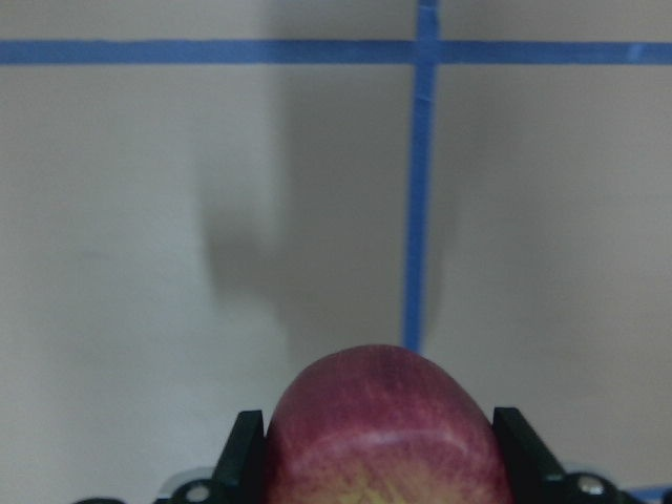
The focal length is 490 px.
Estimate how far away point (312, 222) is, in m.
0.275
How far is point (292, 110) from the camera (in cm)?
26.1
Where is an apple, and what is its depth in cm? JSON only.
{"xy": [374, 425], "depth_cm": 13.2}
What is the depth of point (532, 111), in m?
0.268
